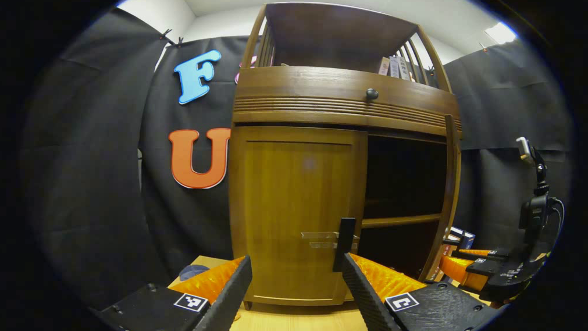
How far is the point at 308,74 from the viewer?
33.1 cm

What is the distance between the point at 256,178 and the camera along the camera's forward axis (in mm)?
337

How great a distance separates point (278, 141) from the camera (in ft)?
1.093

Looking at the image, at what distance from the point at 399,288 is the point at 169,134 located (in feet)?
2.981

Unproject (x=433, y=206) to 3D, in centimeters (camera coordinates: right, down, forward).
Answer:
(38.8, 12.4, 39.9)

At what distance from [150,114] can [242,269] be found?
2.872ft

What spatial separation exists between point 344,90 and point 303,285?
500mm

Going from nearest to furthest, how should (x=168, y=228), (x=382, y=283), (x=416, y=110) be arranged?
1. (x=382, y=283)
2. (x=416, y=110)
3. (x=168, y=228)

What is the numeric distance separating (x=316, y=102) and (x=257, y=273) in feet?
1.414

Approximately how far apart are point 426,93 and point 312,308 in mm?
732

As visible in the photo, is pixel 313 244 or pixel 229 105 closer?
pixel 313 244

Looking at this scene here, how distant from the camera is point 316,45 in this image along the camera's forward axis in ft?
2.091

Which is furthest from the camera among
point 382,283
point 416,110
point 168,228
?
point 168,228

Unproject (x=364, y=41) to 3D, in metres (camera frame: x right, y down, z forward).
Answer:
(0.282, -0.600, 0.571)

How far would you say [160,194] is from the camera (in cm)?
67.7

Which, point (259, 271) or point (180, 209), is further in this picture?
point (180, 209)

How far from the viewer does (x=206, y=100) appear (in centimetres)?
73.6

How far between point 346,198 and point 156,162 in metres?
0.777

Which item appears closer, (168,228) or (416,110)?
(416,110)

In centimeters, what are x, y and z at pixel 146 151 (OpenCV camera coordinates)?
(-64.7, -8.2, 62.9)

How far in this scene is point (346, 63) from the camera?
0.700m

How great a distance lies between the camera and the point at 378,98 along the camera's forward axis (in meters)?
0.326

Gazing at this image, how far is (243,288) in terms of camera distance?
108 mm
